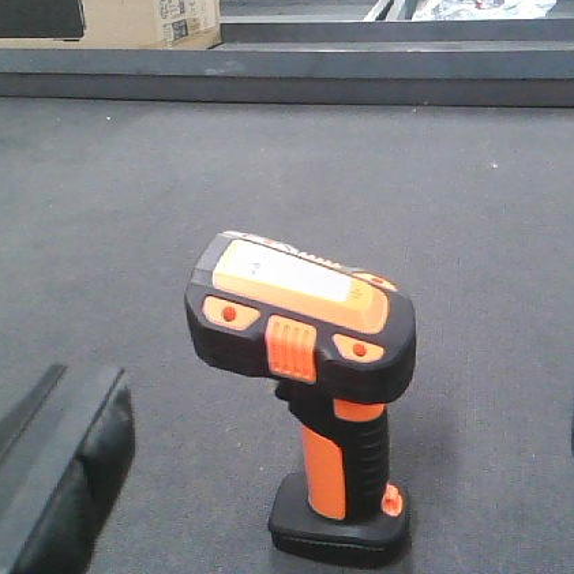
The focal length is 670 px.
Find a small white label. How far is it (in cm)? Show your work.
Position in the image: (247, 261)
Edges: (223, 255), (350, 286)
Apparent size = √((350 − 223)² + (286 − 255)²) = 131 px
Actual size ≈ 5.9 cm
Distance = focal length × actual size / apparent size = 670 × 5.9 / 131 = 30.2 cm
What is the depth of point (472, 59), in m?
0.884
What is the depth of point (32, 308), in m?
0.583
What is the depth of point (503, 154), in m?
0.783
